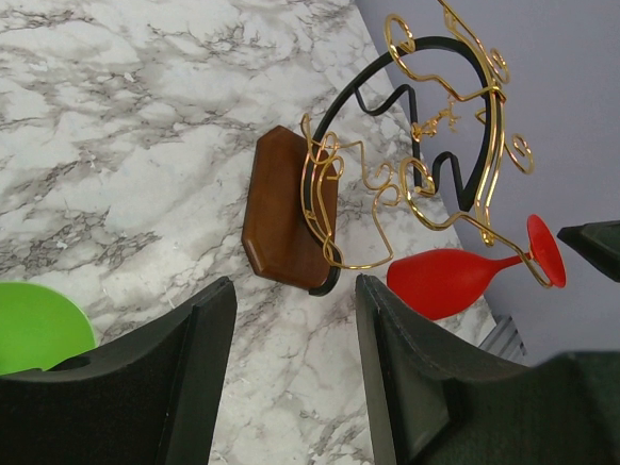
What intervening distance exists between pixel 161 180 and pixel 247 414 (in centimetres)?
27.0

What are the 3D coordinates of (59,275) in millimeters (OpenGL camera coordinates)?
(-223, -38, -371)

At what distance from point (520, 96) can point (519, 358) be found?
0.501m

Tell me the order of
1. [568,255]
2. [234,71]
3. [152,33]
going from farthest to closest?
1. [568,255]
2. [234,71]
3. [152,33]

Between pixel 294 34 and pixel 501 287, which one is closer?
pixel 294 34

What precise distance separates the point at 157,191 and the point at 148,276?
0.094 m

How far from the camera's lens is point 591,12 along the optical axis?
600 millimetres

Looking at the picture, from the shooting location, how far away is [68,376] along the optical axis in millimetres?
65

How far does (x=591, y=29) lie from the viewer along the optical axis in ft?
1.986

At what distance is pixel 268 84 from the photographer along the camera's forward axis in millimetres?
599

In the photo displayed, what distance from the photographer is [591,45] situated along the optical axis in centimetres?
61.0

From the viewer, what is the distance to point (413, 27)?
79.2 centimetres

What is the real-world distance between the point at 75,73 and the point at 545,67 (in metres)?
0.670

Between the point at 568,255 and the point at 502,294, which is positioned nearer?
the point at 568,255

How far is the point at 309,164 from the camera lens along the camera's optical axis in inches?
22.00

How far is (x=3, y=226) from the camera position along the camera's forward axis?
35.5cm

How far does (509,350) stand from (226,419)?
0.608 meters

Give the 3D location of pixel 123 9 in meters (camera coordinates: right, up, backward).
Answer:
(-0.218, 0.261, -0.484)

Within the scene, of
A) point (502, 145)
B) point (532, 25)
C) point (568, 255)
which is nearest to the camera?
point (502, 145)

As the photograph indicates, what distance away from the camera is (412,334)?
0.090 metres

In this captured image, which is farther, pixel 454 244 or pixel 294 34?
pixel 454 244

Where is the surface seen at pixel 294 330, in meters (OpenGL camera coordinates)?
(-0.019, -0.120, -0.513)

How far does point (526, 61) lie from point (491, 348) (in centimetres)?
50.7
